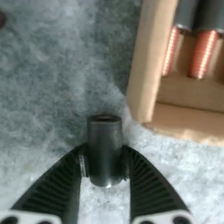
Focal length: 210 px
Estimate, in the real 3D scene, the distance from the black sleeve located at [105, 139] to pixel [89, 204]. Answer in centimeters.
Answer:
Approximately 4.3 cm
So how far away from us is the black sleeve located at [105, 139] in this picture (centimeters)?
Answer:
Approximately 9.3 cm
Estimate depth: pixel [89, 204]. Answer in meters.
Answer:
Approximately 0.112 m
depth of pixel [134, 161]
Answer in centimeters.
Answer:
Approximately 10.0 cm
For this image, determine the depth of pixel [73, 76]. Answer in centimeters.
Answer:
Approximately 9.4 cm
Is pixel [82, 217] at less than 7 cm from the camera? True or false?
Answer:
False
